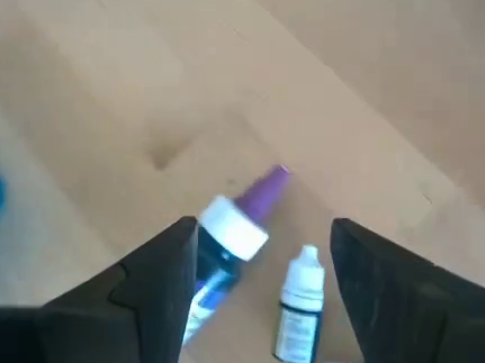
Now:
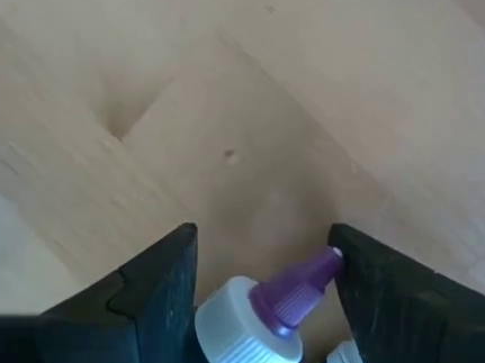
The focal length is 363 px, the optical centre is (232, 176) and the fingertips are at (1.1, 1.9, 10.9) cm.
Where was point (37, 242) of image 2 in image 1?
[98, 242]
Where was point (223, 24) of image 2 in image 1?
[232, 104]
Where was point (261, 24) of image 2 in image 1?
[254, 105]
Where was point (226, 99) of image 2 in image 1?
[231, 148]
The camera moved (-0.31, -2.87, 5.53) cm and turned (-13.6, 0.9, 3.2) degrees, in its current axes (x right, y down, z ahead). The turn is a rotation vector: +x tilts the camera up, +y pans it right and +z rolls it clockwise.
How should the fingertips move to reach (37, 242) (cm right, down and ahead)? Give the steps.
In image 1: (98, 242)
Lens distortion: small
Without the rotation = (98, 242) rotated by (13.6, -0.9, -3.2) degrees = (95, 163)
Shift in y = 163 - 242 = -79 px
Pixels from centre = 163 - 176 = -13 px
Depth = (focal length * move down - pixels from centre * move ahead) / shift = (363 * (-2.87) - (-13) * 5.53) / (-79) = (-1041.81 - (-71.89)) / (-79) = -969.92 / (-79) = 12.3 cm
Right of the camera = (x - centre x) * depth / focal length = (37 - 232) * 12.3 / 363 = -6.6 cm
Down from the camera = (y - centre y) * depth / focal length = (242 - 176) * 12.3 / 363 = 2.2 cm
Offset = (right, down, depth) - fingertips = (-6.6, 2.2, 12.3) - (1.1, 1.9, 10.9) = (-7.7, 0.3, 1.4) cm
Would the fingertips close on that exact spot? no
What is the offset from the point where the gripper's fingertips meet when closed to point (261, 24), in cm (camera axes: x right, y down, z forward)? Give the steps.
In image 1: (254, 105)
Lens distortion: small
Without the rotation = (254, 105) rotated by (13.6, -0.9, -3.2) degrees = (243, 8)
Shift in x = 243 - 261 = -18 px
Pixels from centre = 243 - 232 = 11 px
Depth = (focal length * move right - pixels from centre * move ahead) / shift = (363 * (-0.31) - 11 * 5.53) / (-18) = (-112.53 - 60.83) / (-18) = -173.36 / (-18) = 9.6 cm
Right of the camera = (x - centre x) * depth / focal length = (261 - 232) * 9.6 / 363 = 0.8 cm
Down from the camera = (y - centre y) * depth / focal length = (24 - 176) * 9.6 / 363 = -4.0 cm
Offset = (right, down, depth) - fingertips = (0.8, -4.0, 9.6) - (1.1, 1.9, 10.9) = (-0.3, -5.9, -1.3) cm
Would the fingertips close on that exact spot? no
